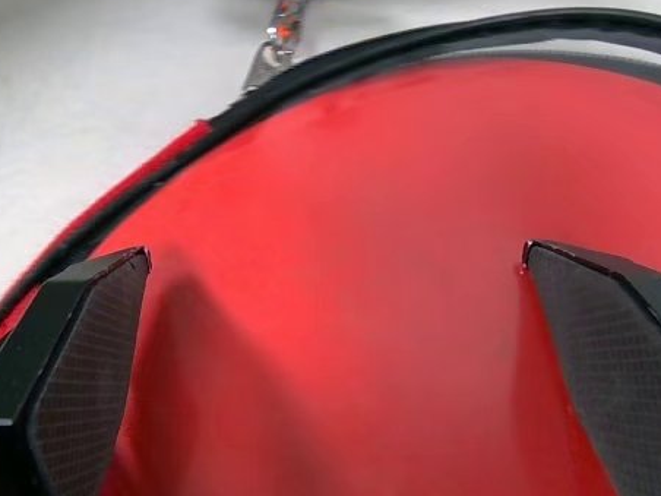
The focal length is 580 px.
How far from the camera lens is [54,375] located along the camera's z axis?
63 millimetres

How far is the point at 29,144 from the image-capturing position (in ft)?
0.503

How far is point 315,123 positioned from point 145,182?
39 millimetres

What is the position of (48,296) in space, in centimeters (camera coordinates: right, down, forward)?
(-3.7, 0.6, 7.3)

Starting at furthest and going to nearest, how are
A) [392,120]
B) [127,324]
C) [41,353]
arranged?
[392,120] > [127,324] > [41,353]

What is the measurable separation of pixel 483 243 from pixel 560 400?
3.0 centimetres

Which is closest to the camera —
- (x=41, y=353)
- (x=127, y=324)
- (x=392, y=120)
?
(x=41, y=353)

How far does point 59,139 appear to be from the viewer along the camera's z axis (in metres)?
0.153

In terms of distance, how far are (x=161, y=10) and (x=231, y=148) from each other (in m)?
0.079

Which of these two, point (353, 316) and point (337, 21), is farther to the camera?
point (337, 21)

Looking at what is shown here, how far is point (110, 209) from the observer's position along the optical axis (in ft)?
0.398

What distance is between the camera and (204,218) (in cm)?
11.6

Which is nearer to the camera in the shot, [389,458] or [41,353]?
[41,353]

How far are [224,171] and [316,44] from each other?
0.060m

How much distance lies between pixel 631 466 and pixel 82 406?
71 millimetres

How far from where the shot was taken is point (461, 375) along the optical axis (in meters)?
0.101

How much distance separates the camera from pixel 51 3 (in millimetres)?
179

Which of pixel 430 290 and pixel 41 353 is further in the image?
pixel 430 290

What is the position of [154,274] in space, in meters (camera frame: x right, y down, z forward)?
(-0.034, 0.005, 0.110)

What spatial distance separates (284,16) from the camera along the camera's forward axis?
0.538 ft

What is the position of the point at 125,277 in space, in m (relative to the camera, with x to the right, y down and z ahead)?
(-0.032, 0.005, 0.089)

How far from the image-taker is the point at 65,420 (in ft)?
0.216

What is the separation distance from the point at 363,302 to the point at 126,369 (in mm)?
43
